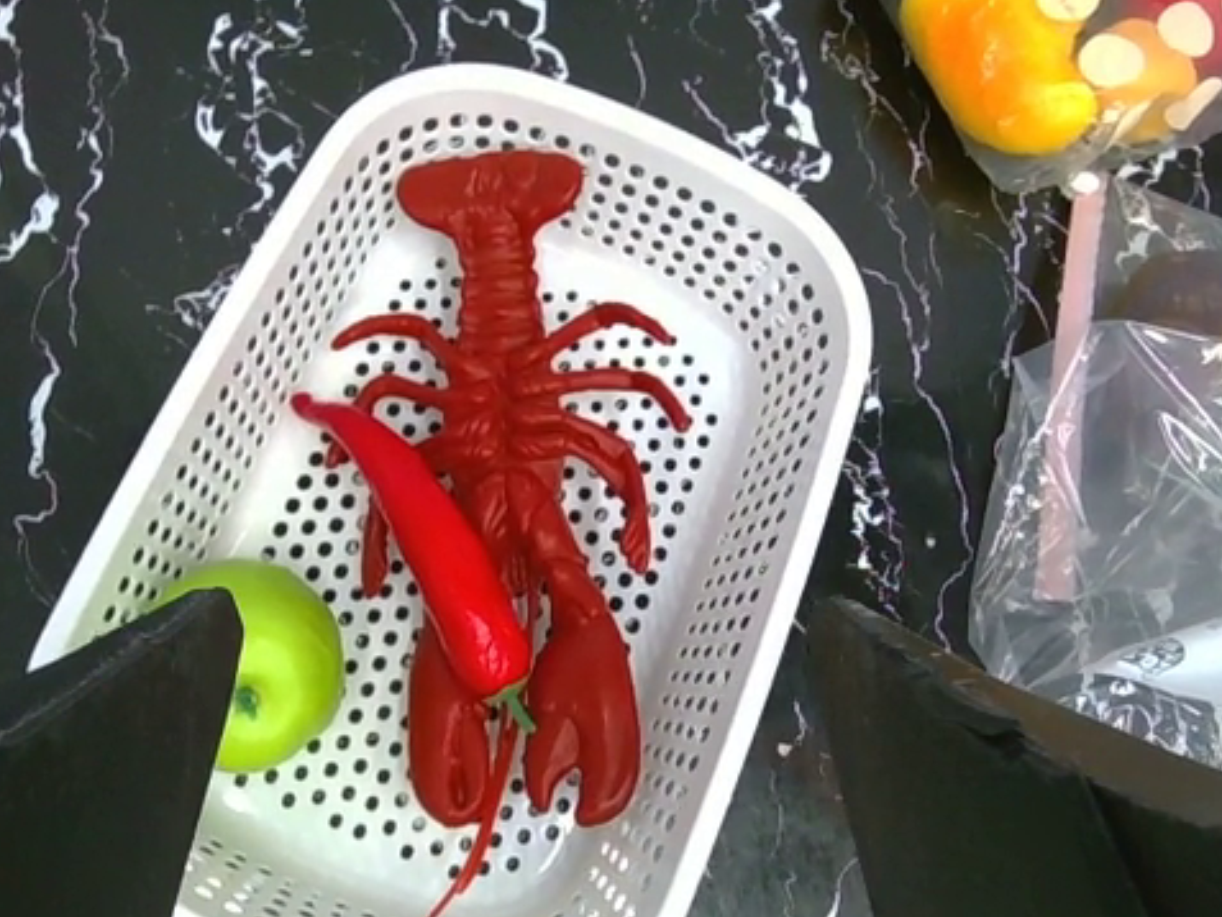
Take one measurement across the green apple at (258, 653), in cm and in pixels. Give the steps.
True size: about 7.5 cm
Endpoints: (220, 563), (299, 749)
Size in pixels = sqrt((299 - 220)^2 + (749 - 563)^2) = 202 px
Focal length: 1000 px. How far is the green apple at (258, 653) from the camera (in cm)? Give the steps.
Depth = focal length * true size / size in pixels = 1000 * 7.5 / 202 = 37.1 cm
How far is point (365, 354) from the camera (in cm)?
46.4
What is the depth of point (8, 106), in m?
0.48
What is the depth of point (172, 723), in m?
0.12
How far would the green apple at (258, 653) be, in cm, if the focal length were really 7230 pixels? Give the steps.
Depth = focal length * true size / size in pixels = 7230 * 7.5 / 202 = 268.4 cm
